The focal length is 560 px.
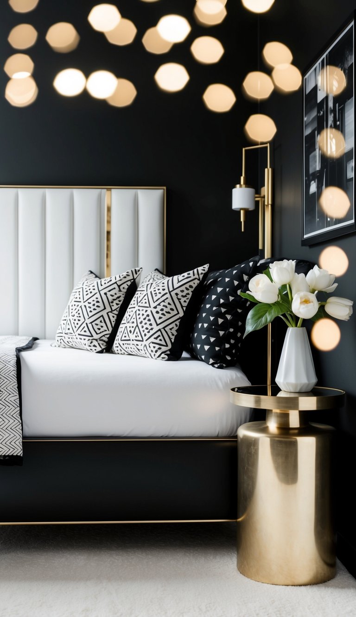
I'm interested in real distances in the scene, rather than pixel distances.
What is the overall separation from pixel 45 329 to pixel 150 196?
97 cm

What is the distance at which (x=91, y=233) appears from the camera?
319 centimetres

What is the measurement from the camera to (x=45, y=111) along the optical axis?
3.26m

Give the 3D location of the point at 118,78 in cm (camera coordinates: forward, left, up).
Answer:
(327, 34, 134)

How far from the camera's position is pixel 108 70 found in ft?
10.7

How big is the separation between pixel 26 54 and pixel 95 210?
100 centimetres

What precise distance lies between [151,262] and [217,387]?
137 cm

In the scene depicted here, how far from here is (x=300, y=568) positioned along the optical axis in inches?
68.0

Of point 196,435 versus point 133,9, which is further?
point 133,9

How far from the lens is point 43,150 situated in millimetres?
3254

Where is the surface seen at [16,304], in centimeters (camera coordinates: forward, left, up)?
(319, 92, 2)

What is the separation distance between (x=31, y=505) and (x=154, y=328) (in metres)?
0.80

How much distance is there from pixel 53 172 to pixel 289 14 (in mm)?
1517

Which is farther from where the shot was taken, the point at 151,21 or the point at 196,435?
the point at 151,21

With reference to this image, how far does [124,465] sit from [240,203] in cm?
156

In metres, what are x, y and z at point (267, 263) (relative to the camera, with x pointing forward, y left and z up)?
(2.41, -0.38, 0.20)

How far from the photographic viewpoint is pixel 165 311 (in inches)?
89.2

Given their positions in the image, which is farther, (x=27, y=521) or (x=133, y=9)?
(x=133, y=9)

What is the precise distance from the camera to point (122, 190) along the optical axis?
10.5ft

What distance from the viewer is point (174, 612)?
62.3 inches

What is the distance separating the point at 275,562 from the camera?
173 cm
